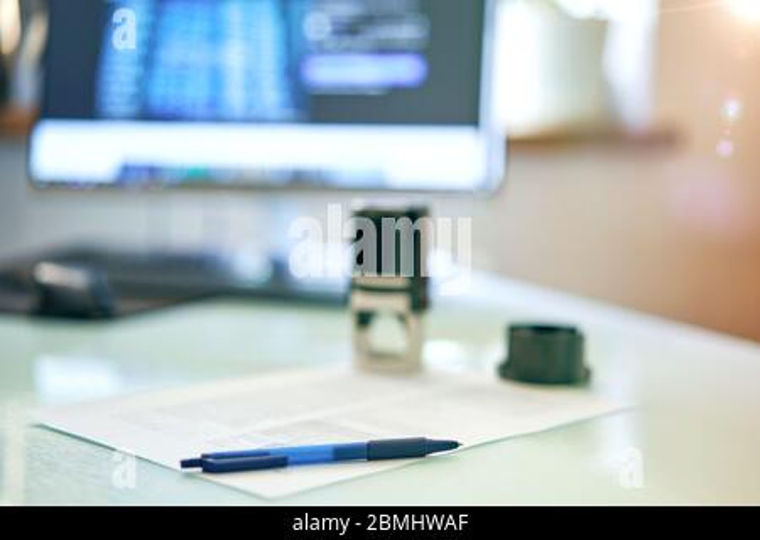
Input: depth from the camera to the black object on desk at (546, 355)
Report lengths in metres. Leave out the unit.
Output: 0.931
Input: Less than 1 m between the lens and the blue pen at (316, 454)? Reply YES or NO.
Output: YES
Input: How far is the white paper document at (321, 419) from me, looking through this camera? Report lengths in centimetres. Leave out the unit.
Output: 82.0
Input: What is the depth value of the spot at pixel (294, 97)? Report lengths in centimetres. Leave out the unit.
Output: 130.0
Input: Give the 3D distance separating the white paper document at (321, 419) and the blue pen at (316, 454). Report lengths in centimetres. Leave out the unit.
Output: 8.4
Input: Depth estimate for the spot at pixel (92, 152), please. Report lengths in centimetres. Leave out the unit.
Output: 131.4
